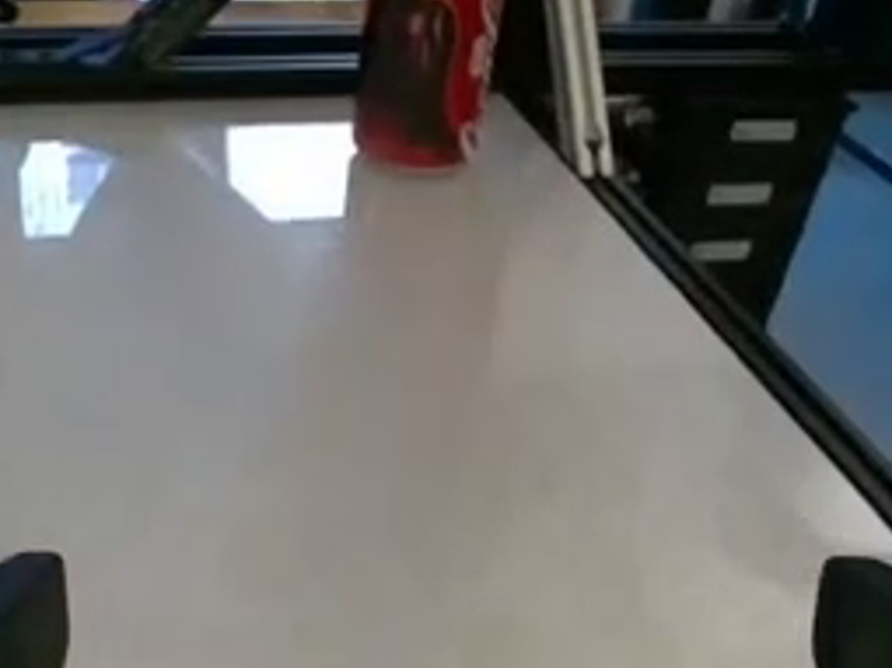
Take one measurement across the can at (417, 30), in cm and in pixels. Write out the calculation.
Actual size ≈ 6.2 cm
Edge pixels: (366, 24), (495, 40)
Size in pixels = sqrt((495 - 366)^2 + (40 - 24)^2) = 130 px
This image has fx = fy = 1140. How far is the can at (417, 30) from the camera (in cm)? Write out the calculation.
Depth = focal length * actual size / size in pixels = 1140 * 6.2 / 130 = 54.4 cm
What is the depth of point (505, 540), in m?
0.367
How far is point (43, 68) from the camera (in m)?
0.602
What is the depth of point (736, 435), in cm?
41.9
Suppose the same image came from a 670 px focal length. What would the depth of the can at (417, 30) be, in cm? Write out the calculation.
Depth = focal length * actual size / size in pixels = 670 * 6.2 / 130 = 32.0 cm
